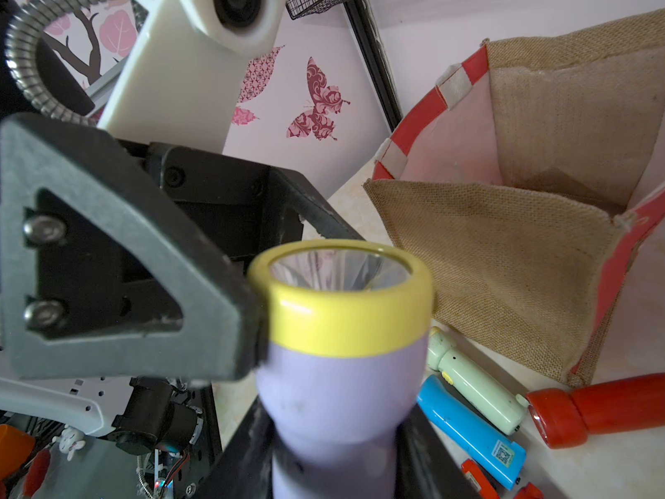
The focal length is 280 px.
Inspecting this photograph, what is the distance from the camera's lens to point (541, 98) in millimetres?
312

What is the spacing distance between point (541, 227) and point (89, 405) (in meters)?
0.52

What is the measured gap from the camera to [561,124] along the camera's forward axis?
0.32 metres

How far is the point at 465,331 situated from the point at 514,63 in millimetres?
305

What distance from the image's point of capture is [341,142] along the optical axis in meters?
0.75

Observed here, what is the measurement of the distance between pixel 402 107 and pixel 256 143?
0.41 meters

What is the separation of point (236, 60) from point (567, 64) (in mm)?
337

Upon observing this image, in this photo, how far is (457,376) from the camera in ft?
1.06

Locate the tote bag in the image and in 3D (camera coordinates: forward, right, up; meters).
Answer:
(507, 267), at (0.232, 0.145, -0.014)

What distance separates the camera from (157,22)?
95 mm

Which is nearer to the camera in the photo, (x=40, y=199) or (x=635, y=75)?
(x=40, y=199)

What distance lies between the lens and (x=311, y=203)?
136 millimetres

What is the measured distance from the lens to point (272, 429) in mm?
78

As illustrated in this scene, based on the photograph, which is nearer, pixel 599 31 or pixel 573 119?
pixel 599 31

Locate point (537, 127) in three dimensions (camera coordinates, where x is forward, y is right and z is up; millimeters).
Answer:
(341, 255, 142)

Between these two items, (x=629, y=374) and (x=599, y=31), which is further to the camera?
(x=629, y=374)

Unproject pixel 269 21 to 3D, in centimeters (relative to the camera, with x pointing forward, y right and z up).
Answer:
(11.4, -2.6, 8.9)

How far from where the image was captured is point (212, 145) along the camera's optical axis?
128 millimetres
